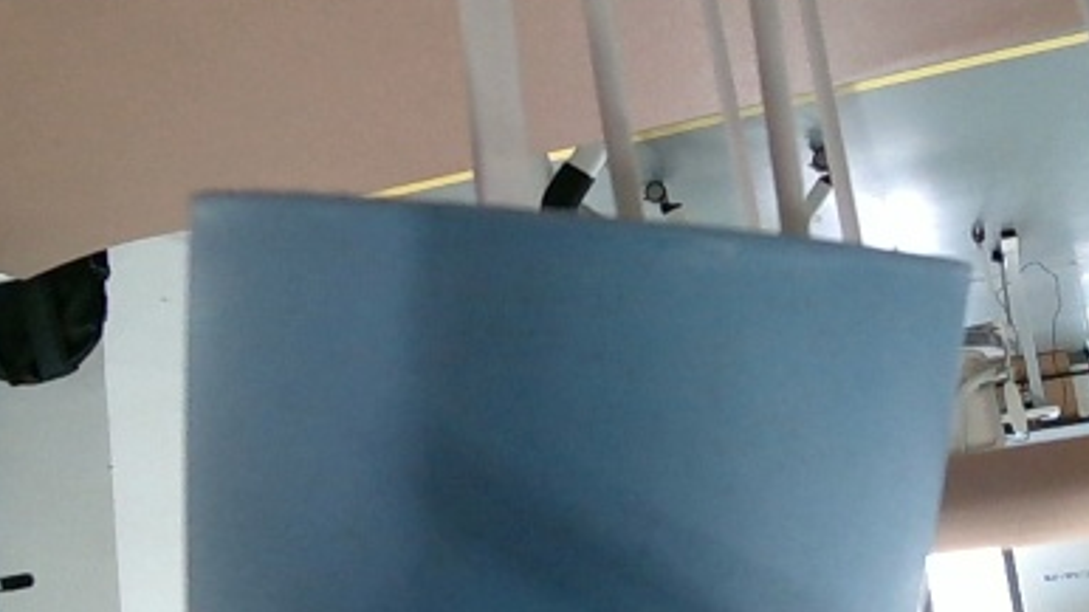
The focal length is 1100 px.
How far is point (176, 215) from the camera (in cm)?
49.0
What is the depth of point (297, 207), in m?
0.082
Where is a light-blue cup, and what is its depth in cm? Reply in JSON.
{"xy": [571, 604], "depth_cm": 8.2}
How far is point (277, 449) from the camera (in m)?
0.085
